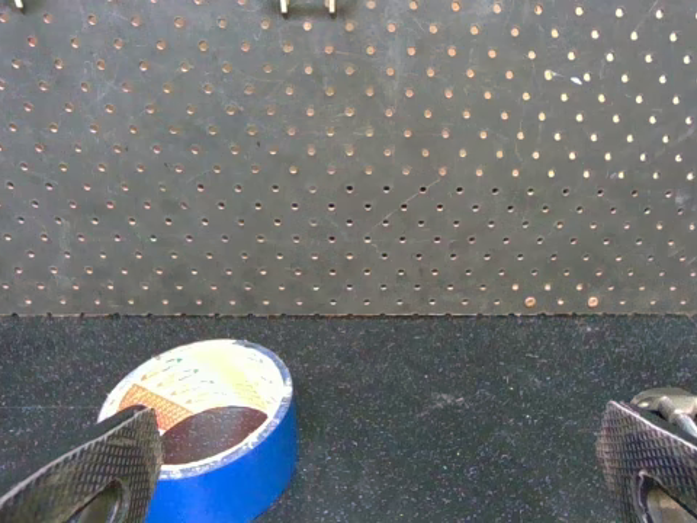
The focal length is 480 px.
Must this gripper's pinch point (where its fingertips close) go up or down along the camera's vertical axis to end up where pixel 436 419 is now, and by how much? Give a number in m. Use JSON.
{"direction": "down", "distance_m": 0.065}

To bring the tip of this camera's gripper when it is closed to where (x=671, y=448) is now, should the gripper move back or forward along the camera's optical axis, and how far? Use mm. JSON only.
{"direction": "back", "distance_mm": 26}

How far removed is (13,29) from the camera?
0.989ft

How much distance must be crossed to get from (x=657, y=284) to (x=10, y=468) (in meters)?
0.446

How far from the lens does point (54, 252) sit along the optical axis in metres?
0.364

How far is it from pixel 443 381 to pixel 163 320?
8.64 inches

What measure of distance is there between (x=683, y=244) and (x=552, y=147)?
134mm

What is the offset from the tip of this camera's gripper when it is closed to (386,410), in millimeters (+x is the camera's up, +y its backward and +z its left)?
(-61, -195, -17)

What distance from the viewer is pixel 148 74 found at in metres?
0.310

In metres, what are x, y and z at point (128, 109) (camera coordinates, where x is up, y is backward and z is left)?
(0.099, -0.319, 0.142)

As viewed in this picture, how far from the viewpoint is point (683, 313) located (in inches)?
14.51

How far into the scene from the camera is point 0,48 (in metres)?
0.306

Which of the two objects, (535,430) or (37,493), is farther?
(535,430)

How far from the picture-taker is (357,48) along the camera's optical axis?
298 millimetres

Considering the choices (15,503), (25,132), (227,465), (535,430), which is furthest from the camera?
(25,132)

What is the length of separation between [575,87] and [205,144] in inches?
9.76

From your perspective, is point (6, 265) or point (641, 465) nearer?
point (641, 465)

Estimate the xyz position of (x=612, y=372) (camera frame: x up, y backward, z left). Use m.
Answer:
(-0.077, -0.317, -0.184)

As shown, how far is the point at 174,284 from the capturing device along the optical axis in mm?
372

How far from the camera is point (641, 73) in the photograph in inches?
11.65

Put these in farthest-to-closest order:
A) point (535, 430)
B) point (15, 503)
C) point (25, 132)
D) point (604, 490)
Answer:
1. point (25, 132)
2. point (535, 430)
3. point (604, 490)
4. point (15, 503)

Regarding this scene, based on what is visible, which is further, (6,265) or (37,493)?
(6,265)

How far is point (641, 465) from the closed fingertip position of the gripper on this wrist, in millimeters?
49

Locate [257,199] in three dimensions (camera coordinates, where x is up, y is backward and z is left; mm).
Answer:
(43, -341, 63)

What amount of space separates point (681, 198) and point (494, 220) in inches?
5.40

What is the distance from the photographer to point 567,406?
292 millimetres

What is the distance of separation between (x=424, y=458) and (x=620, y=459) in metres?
0.193
